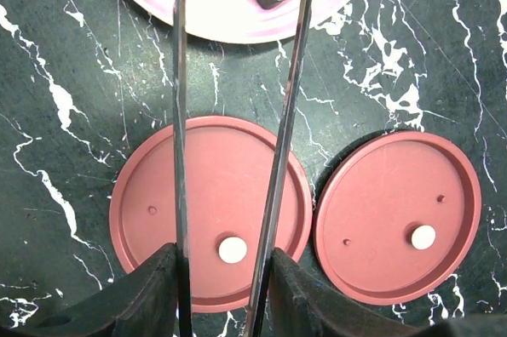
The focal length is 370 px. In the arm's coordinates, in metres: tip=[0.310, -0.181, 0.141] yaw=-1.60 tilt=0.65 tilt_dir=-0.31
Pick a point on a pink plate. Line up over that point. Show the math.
Pink plate: at (233, 21)
Where the gripper would land: (189, 190)
Error right in the picture ≈ 0.027 m
Error up in the picture ≈ 0.109 m
Picture right, in the arm's axes = (cos(yaw), sin(yaw)) = (cos(-1.60), sin(-1.60)) = (-0.029, -1.000)
Picture up, in the arm's axes = (-sin(yaw), cos(yaw)) = (1.000, -0.029)
Move = error right × picture right + error up × picture up = 0.027 × (-0.029, -1.000) + 0.109 × (1.000, -0.029) = (0.108, -0.030) m
Goal = tip + move = (0.310, -0.181) + (0.108, -0.030) = (0.418, -0.211) m
Distance to move = √(0.108² + (-0.030)²) = 0.112 m
Lined up to begin with (within 0.02 m)? 0.112 ≥ 0.02, so no
